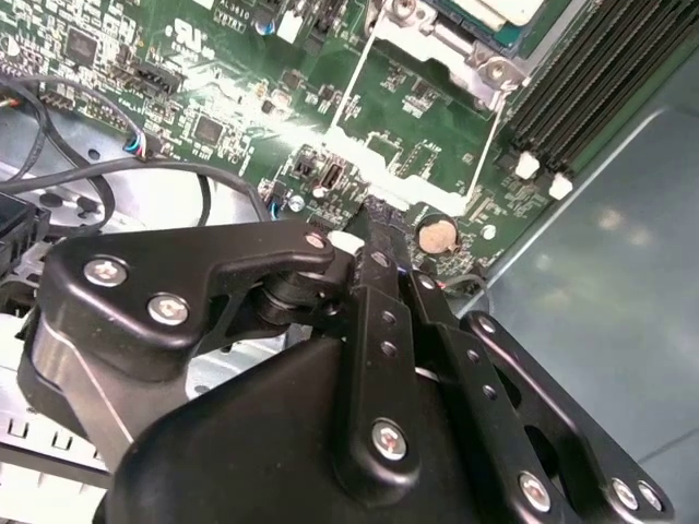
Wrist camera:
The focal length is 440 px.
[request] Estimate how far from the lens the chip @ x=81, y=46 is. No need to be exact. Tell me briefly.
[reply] Somewhere near 7 inches.
